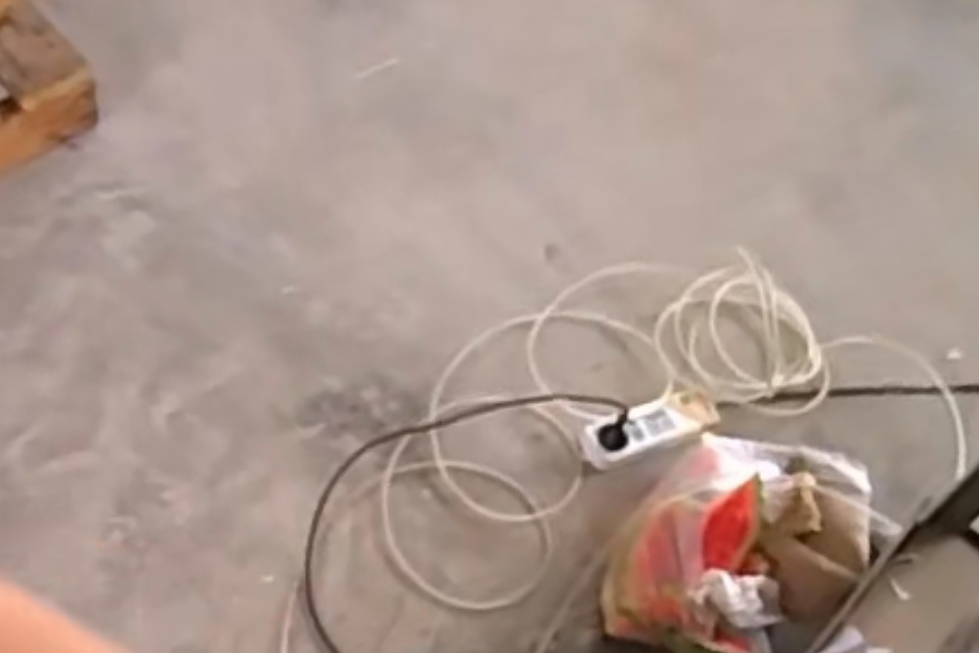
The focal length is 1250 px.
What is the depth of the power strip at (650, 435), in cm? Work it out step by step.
Endpoints: (581, 452), (714, 403)
Actual size ≈ 17.5 cm
Size in pixels = √((714 − 581)² + (452 − 403)²) = 142 px
Distance = focal length × actual size ÷ size in pixels = 1250 × 17.5 ÷ 142 = 154.0 cm
